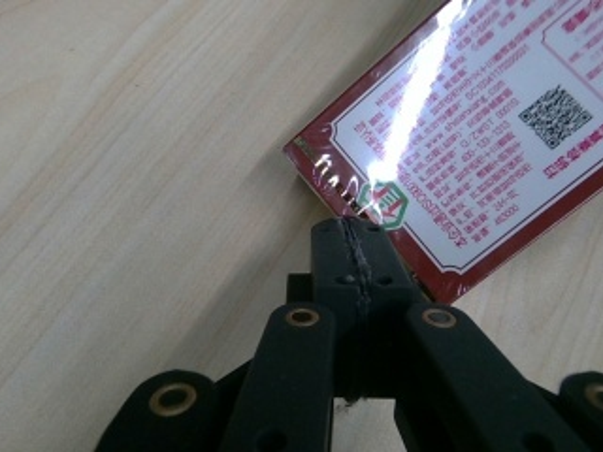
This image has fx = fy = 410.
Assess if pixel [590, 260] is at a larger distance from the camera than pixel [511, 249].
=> yes
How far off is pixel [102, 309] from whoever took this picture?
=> about 11.0 centimetres
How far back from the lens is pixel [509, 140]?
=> about 10.8 centimetres
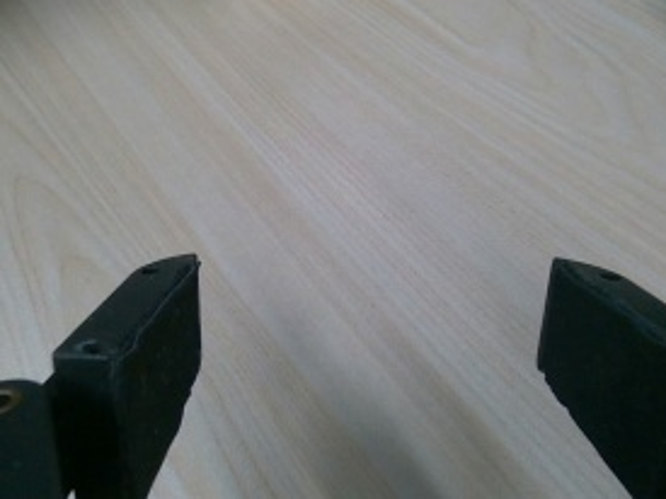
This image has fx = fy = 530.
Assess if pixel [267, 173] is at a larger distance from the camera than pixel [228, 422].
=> yes
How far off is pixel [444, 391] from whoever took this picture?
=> about 13.6 centimetres
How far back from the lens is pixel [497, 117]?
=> about 17.9 centimetres
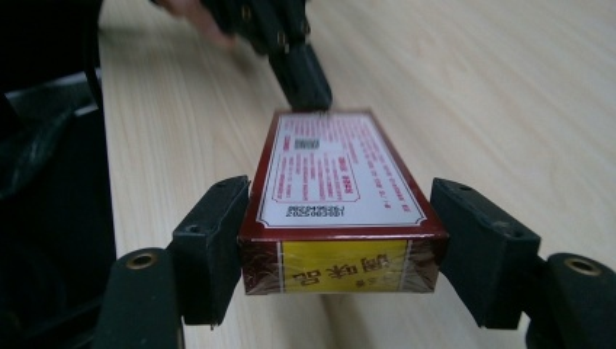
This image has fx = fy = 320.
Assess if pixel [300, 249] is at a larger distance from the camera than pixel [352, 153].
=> no
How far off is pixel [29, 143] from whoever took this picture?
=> about 28.2 centimetres
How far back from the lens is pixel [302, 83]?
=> about 17.9 centimetres
